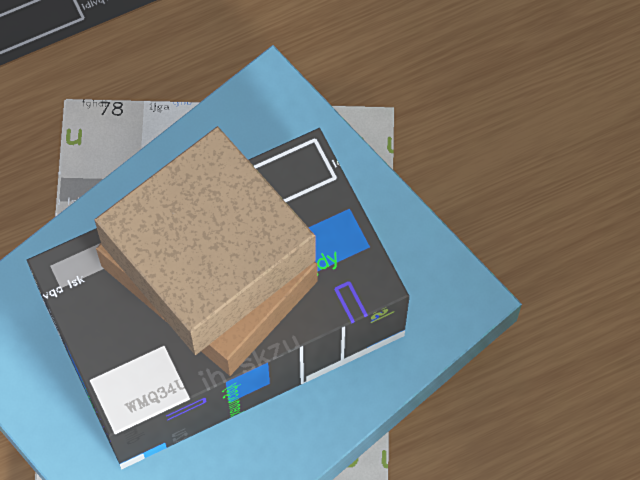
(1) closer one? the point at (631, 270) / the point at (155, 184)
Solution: The point at (155, 184).
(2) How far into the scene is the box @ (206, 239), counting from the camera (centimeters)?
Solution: About 78.7 centimeters.
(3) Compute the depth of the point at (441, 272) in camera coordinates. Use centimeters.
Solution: About 90.3 centimeters.
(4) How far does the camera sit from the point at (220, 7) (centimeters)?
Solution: About 99.5 centimeters.
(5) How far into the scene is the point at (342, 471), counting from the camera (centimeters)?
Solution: About 89.9 centimeters.
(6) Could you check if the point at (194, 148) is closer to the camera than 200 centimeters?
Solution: Yes.
